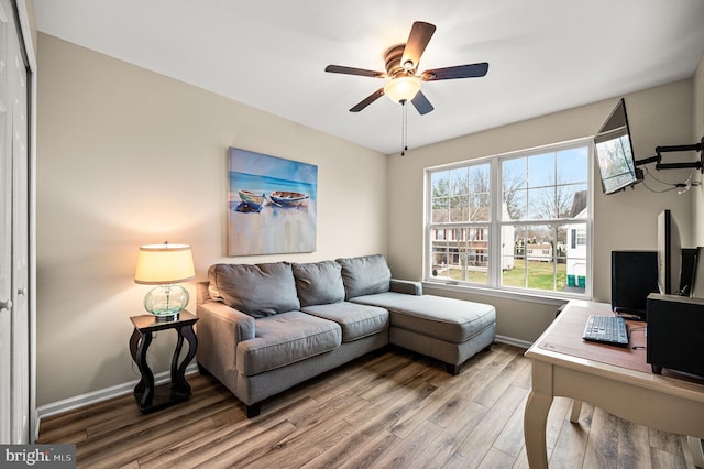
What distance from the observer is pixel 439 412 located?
2.01 metres

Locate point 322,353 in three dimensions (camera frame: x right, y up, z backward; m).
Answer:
(-0.23, -0.95, -2.32)

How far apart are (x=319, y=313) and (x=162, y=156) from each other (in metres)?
1.88

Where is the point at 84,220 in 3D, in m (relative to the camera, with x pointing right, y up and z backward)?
(-1.86, 0.10, -2.02)

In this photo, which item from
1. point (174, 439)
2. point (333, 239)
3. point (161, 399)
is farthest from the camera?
point (333, 239)

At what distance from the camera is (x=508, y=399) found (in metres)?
2.16

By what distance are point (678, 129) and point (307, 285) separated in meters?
3.45

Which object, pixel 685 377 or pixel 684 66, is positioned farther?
pixel 684 66

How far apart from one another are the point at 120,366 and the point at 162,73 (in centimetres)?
230

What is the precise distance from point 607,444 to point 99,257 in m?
3.49

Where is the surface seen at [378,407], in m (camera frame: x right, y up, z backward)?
(0.19, -1.22, -2.05)

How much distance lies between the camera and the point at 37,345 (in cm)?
187

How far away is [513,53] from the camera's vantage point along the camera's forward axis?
2.04m

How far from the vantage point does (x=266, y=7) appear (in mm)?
1656

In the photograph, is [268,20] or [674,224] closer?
[674,224]

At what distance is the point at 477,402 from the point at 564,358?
1.23 meters

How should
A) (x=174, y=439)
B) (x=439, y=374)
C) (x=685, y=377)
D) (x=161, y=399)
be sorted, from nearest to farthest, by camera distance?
(x=685, y=377) < (x=174, y=439) < (x=161, y=399) < (x=439, y=374)

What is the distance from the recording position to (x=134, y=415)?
1.92m

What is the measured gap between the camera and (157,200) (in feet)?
7.70

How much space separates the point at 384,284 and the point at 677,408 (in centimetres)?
284

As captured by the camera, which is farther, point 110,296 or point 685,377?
point 110,296

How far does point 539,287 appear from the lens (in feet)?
10.4

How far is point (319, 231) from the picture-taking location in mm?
3516
